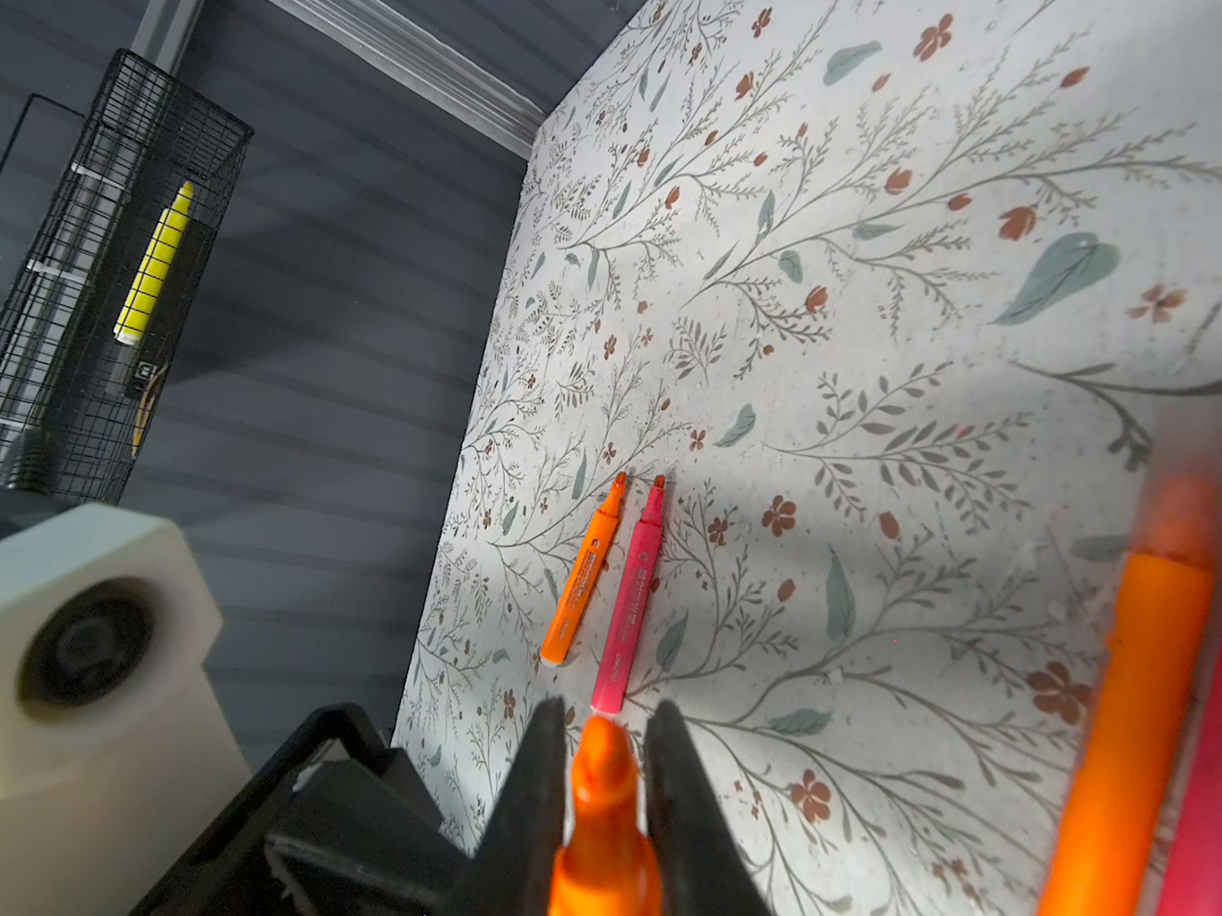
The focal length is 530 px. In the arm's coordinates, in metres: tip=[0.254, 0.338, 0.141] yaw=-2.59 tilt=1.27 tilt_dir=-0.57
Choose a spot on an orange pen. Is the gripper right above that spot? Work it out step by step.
Orange pen: at (608, 516)
Spot straight below the gripper: (956, 751)
Gap right in the picture ≈ -0.155 m
Gap up in the picture ≈ 0.122 m
Picture right, in the arm's axes = (cos(yaw), sin(yaw)) = (cos(-2.59), sin(-2.59)) = (-0.852, -0.524)
Picture up, in the arm's axes = (-sin(yaw), cos(yaw)) = (0.524, -0.852)
Move = gap right × picture right + gap up × picture up = -0.155 × (-0.852, -0.524) + 0.122 × (0.524, -0.852) = (0.196, -0.023) m
Target = tip + move = (0.254, 0.338) + (0.196, -0.023) = (0.450, 0.315) m
Length of the move = √(0.196² + (-0.023)²) = 0.197 m
Lined up (within 0.02 m)? 0.197 ≥ 0.02, so no
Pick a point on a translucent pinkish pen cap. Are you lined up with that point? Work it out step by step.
Translucent pinkish pen cap: at (1196, 463)
Spot straight below the gripper: (956, 751)
Gap right in the picture ≈ 0.079 m
Gap up in the picture ≈ 0.051 m
Picture right, in the arm's axes = (cos(yaw), sin(yaw)) = (cos(-2.59), sin(-2.59)) = (-0.852, -0.524)
Picture up, in the arm's axes = (-sin(yaw), cos(yaw)) = (0.524, -0.852)
Move = gap right × picture right + gap up × picture up = 0.079 × (-0.852, -0.524) + 0.051 × (0.524, -0.852) = (-0.041, -0.085) m
Target = tip + move = (0.254, 0.338) + (-0.041, -0.085) = (0.213, 0.253) m
Length of the move = √((-0.041)² + (-0.085)²) = 0.094 m
Lined up (within 0.02 m)? 0.094 ≥ 0.02, so no
